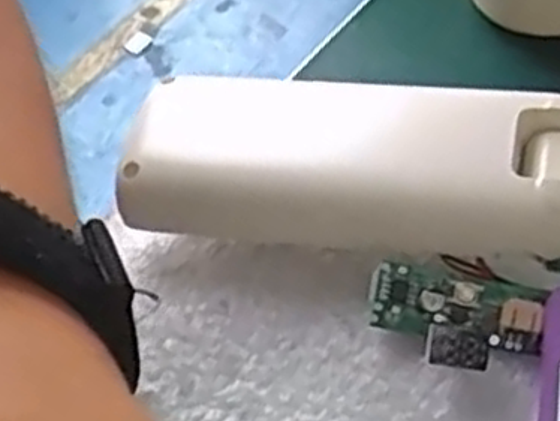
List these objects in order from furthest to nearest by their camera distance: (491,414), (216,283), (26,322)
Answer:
(216,283), (491,414), (26,322)

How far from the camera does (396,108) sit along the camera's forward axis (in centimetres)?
23.8

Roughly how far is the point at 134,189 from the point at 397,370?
0.234 feet

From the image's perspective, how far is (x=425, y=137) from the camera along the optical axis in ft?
0.757

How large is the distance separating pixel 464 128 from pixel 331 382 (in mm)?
63

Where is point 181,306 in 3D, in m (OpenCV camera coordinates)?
(-0.021, 0.021, 0.231)

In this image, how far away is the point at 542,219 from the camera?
209 millimetres

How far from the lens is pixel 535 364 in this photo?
0.213 metres

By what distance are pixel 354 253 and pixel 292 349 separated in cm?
2.7

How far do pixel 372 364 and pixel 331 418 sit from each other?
0.048ft

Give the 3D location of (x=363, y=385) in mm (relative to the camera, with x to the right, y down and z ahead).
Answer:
(17, 37, 215)

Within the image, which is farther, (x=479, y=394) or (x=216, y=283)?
(x=216, y=283)

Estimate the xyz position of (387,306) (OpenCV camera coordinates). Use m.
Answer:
(0.022, 0.020, 0.217)

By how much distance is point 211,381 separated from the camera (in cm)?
22.1

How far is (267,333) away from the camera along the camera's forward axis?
22.7 cm

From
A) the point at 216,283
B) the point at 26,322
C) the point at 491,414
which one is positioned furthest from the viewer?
the point at 216,283

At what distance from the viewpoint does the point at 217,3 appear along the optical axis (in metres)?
1.375

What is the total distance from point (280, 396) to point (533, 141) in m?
0.078

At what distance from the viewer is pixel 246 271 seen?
239 millimetres

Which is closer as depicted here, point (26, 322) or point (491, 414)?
point (26, 322)

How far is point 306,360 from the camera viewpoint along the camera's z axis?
0.725ft
